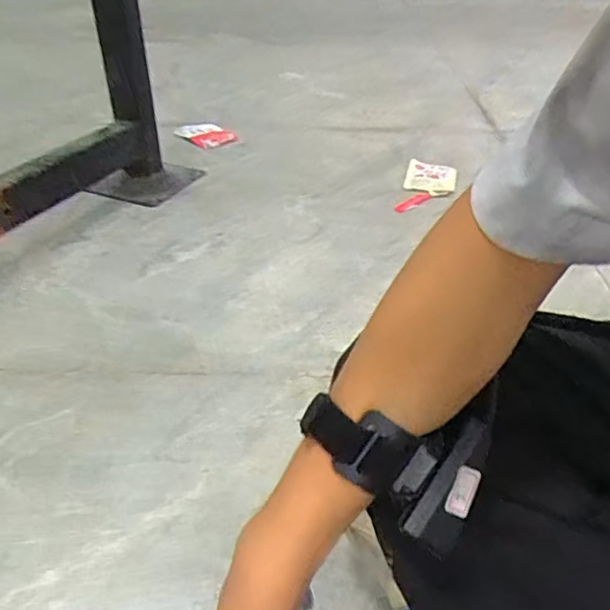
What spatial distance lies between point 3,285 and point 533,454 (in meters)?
0.720

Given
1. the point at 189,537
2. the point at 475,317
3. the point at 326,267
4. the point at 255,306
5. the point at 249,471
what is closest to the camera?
the point at 475,317

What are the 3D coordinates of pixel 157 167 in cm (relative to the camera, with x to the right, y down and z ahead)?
(-27.0, -25.0, 105.7)

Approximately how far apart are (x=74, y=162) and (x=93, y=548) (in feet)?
2.082

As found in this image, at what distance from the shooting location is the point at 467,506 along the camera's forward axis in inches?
11.69

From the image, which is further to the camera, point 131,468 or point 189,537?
point 131,468

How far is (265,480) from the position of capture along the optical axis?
1.706 feet

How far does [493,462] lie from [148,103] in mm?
1079

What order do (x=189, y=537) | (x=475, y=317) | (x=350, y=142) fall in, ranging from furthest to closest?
(x=350, y=142) → (x=189, y=537) → (x=475, y=317)

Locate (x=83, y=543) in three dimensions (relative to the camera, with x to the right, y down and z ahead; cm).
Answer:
(-18.2, 19.6, 47.4)

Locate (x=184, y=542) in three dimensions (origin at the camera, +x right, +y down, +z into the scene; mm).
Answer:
(-98, 194, 473)

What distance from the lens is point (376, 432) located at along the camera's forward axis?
27.8 centimetres

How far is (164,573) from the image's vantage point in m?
0.453

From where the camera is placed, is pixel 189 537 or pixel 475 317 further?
pixel 189 537

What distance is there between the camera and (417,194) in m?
1.012

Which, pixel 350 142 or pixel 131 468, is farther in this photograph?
pixel 350 142

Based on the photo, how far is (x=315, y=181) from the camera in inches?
41.02

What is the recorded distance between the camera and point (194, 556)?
18.26 inches

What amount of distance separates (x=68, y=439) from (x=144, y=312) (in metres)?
0.217

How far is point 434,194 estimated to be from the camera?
3.343 feet

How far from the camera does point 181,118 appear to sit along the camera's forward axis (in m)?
1.352

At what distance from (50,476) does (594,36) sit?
52.6 centimetres

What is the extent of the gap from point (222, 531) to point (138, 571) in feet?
0.232
